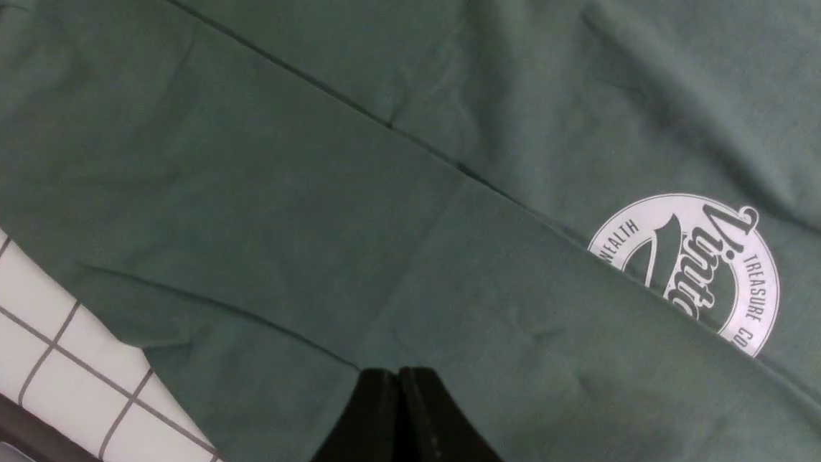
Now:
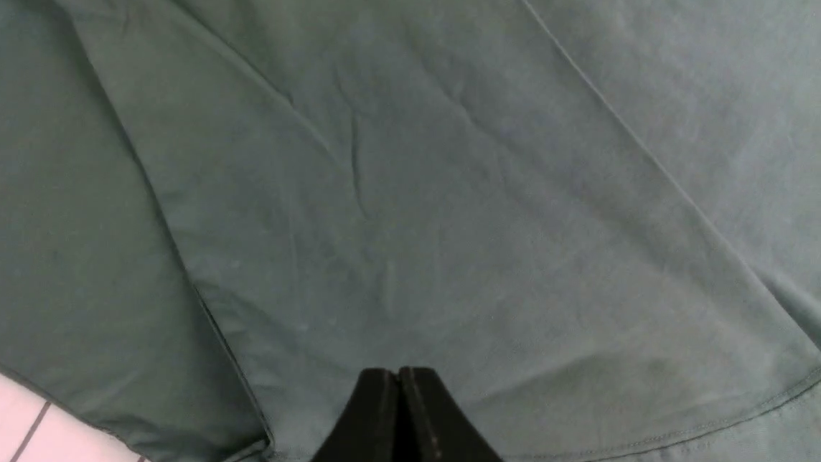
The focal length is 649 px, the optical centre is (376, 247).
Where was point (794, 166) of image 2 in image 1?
out of view
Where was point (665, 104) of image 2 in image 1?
[792, 44]
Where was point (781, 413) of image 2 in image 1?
out of view
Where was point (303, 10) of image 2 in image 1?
out of view
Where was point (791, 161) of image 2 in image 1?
out of view
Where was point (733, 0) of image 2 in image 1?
out of view
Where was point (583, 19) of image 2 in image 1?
out of view
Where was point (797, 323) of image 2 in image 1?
out of view
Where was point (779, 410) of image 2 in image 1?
out of view
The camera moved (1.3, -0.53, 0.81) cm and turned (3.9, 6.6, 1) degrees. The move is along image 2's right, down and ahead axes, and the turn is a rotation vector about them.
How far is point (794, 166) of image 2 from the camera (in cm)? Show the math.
In image 1: out of view, so can't triangulate
Depth: about 29.6 cm
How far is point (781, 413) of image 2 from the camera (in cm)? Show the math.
In image 1: out of view, so can't triangulate
Depth: about 28.3 cm
